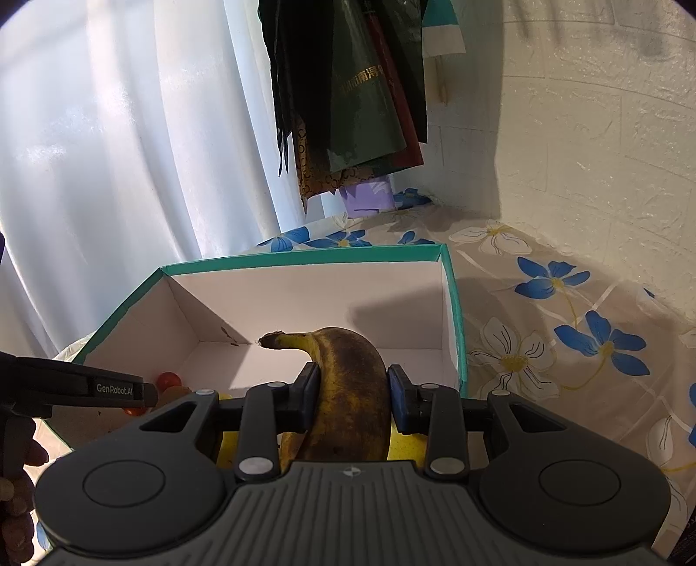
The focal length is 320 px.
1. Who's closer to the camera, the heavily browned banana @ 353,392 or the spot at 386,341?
the heavily browned banana @ 353,392
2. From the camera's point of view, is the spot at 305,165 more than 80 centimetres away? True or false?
false
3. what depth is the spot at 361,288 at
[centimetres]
26.6 centimetres
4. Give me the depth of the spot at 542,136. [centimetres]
32.4 centimetres
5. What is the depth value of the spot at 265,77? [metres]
0.426 metres
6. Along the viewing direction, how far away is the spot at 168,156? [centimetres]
42.8 centimetres
